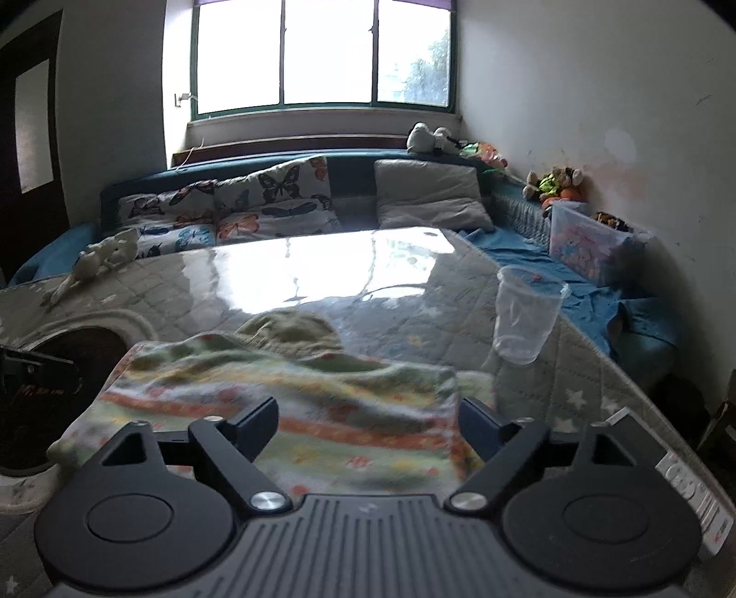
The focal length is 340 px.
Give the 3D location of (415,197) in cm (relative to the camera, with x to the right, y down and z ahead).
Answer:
(24.8, -64.0, 171.6)

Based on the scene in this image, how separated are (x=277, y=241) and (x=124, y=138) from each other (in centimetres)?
172.3

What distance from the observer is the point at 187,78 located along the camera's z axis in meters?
1.753

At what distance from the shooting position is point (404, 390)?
0.787 feet

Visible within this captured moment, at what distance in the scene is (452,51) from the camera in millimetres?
2083

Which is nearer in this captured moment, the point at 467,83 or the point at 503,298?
the point at 503,298

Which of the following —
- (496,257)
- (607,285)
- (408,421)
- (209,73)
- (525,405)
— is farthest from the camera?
(209,73)

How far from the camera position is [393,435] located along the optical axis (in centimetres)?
20.9

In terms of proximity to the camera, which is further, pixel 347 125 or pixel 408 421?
pixel 347 125

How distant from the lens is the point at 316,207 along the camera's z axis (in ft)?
5.341

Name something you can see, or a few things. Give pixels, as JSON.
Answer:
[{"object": "window", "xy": [322, 55]}]

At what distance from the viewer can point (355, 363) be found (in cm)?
26.2

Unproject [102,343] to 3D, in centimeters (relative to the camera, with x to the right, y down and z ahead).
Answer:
(-31.3, 2.9, 31.4)

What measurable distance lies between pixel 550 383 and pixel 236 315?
330 millimetres

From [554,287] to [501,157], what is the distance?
1.973m

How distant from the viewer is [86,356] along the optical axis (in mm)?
291

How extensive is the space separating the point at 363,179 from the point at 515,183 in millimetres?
861

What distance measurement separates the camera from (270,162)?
161.7 cm
